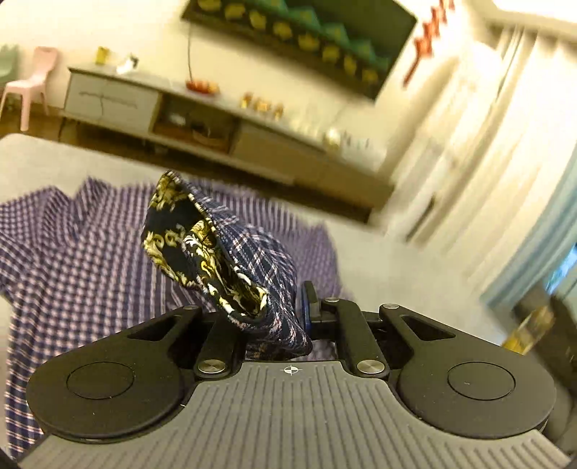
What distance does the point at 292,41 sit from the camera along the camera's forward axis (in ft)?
4.526

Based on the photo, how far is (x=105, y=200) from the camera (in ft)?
0.986

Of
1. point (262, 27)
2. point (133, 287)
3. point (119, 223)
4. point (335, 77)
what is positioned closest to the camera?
point (133, 287)

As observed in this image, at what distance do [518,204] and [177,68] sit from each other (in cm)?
239.3

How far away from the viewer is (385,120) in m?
1.910

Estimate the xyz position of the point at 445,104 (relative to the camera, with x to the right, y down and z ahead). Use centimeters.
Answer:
(111.4, -90.3, 160.0)

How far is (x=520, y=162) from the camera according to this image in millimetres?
1328

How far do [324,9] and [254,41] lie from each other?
0.498m

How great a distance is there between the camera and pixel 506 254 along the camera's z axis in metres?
1.352

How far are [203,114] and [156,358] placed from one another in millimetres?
1681

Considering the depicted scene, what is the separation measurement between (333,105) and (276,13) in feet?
2.545

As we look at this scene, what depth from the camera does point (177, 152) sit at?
1.611 m

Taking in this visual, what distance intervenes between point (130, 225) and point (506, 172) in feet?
6.841

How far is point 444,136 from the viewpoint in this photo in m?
1.626

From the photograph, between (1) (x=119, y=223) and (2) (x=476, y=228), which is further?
(2) (x=476, y=228)

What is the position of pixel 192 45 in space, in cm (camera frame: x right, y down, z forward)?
(-63.6, -112.8, 130.7)

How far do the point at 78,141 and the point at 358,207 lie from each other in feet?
6.616

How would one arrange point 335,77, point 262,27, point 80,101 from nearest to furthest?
point 80,101 < point 262,27 < point 335,77

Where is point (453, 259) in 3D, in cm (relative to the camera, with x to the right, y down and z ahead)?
(117.2, 23.4, 172.1)

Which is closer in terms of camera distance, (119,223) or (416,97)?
(119,223)

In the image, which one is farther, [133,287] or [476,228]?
[476,228]

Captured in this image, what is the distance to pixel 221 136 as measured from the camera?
1.568 m

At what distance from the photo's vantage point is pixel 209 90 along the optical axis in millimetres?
1410
